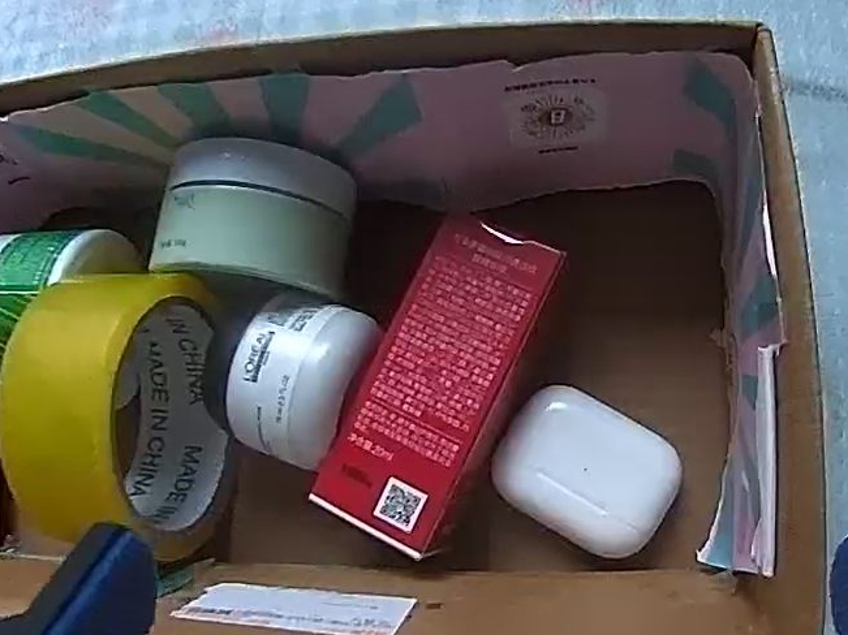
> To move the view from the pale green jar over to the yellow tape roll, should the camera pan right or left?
left
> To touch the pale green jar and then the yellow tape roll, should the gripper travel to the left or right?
left
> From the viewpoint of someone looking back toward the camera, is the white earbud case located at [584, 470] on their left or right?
left
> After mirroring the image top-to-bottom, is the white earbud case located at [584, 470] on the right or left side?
right
